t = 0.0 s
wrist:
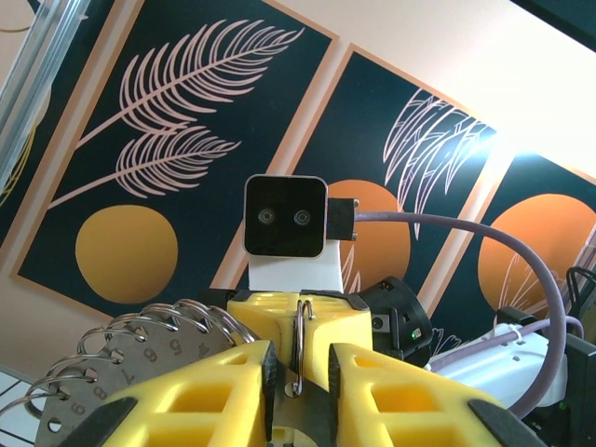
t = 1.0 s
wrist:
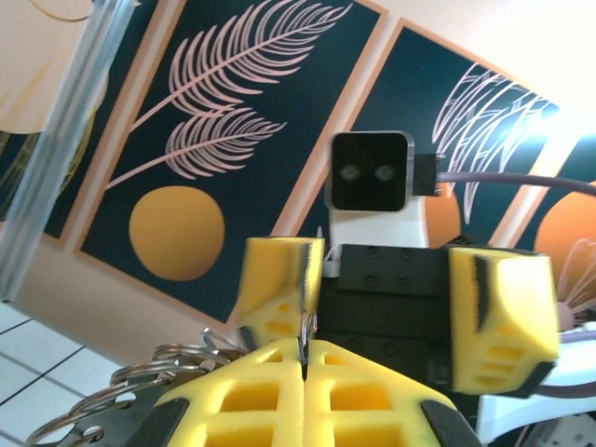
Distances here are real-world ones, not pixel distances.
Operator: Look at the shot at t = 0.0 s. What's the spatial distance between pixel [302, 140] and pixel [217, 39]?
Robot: 8.7 inches
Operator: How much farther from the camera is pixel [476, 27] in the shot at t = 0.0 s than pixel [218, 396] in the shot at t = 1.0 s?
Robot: 22.7 inches
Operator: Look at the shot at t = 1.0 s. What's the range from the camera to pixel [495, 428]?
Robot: 10.7 inches
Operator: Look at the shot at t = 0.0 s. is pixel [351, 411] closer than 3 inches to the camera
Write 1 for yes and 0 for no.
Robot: 1
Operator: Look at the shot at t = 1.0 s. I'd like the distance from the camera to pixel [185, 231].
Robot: 26.5 inches
